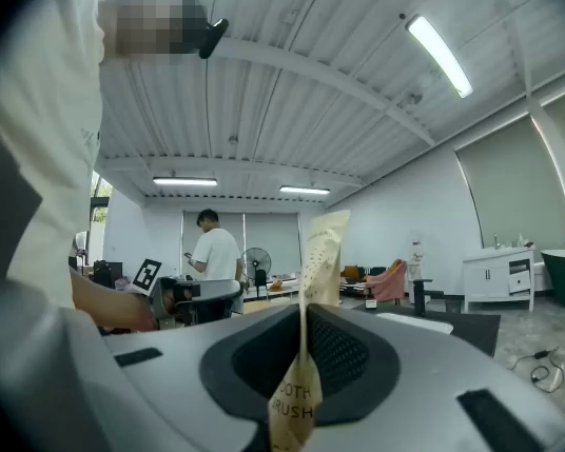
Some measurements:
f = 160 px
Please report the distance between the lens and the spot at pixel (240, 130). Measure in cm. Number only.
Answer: 211
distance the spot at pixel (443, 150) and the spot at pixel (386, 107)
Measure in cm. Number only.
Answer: 180
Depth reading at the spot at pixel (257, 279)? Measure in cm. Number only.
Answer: 421
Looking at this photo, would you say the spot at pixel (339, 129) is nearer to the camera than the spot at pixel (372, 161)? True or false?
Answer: True.
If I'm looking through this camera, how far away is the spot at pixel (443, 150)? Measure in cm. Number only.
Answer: 191
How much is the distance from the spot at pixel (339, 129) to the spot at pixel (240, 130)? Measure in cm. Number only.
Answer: 150
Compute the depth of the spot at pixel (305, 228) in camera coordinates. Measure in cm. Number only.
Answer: 530
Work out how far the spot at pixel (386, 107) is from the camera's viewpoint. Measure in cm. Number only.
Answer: 141
